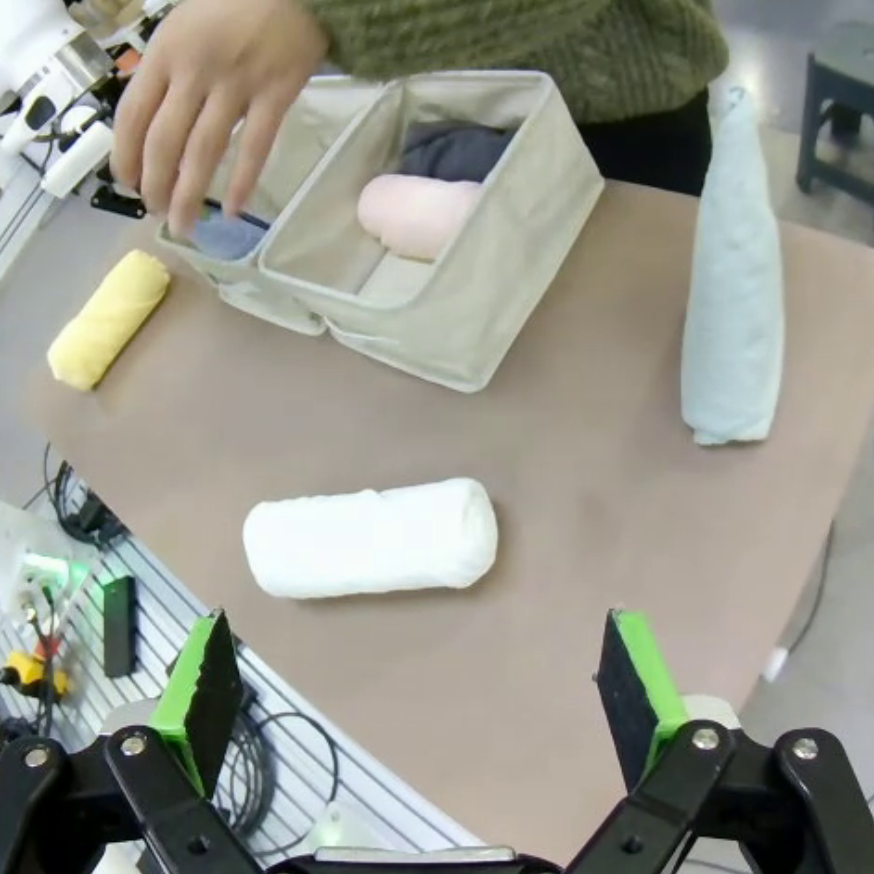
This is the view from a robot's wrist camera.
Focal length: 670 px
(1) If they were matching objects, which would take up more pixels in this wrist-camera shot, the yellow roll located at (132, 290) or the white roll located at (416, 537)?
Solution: the white roll
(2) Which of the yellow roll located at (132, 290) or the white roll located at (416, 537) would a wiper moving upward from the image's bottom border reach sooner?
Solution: the white roll
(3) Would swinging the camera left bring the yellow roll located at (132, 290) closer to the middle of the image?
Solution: yes
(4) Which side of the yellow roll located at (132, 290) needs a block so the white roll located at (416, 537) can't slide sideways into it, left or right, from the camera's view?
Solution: right
